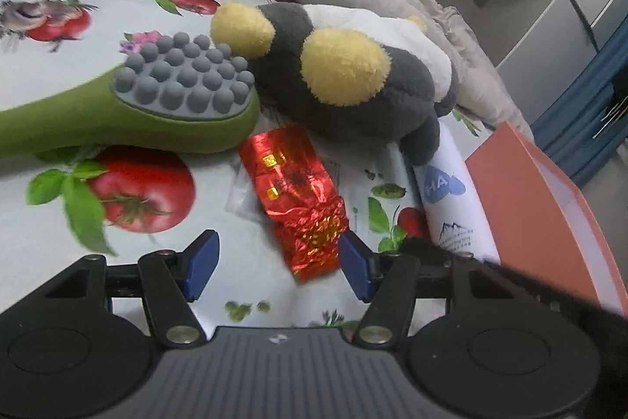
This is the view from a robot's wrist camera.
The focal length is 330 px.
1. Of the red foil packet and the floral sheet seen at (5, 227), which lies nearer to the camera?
The floral sheet
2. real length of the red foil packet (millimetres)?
104 millimeters
